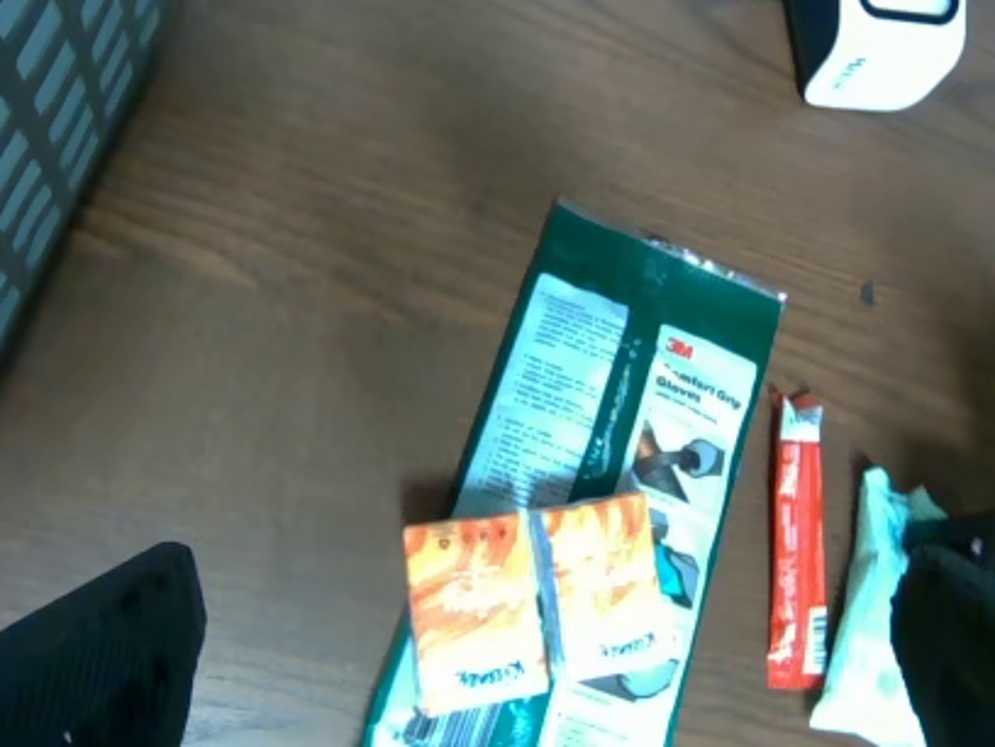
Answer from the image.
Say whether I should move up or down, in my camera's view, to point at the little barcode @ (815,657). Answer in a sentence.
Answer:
In the wrist camera image, pointing straight at the little barcode @ (815,657) requires the gripper to move down.
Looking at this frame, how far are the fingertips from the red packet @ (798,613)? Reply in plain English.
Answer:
Straight-line range from the fingertips to the red packet: 0.350 meters.
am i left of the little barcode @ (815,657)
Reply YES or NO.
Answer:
YES
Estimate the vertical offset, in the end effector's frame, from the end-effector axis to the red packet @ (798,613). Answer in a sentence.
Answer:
The up/down move of the end effector in its own frame that lines it up with the red packet @ (798,613) is 0.241 meters down.
